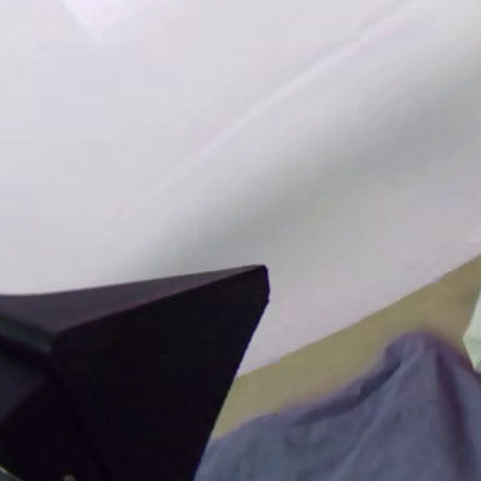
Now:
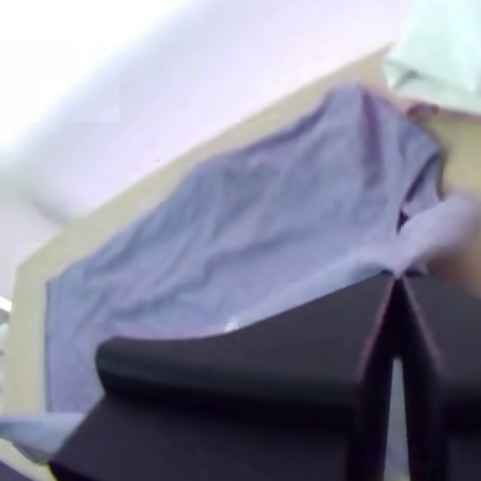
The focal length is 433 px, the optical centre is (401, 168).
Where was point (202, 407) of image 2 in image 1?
on the gripper
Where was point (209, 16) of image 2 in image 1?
[230, 248]
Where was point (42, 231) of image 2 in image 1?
hidden
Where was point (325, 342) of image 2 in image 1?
on the gripper
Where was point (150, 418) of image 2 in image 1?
on the gripper
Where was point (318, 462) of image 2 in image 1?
on the gripper
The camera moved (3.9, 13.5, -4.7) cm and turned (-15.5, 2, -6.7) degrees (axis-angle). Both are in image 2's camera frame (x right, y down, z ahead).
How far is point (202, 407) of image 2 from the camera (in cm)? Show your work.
Same point in image 1: it moves with the camera, so can't triangulate
Depth by eye ≈ 3.7 cm
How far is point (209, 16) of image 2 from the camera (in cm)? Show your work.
Same point in image 1: (230, 248)
Lens distortion: too large to triangulate
Depth by eye ≈ 47.8 cm
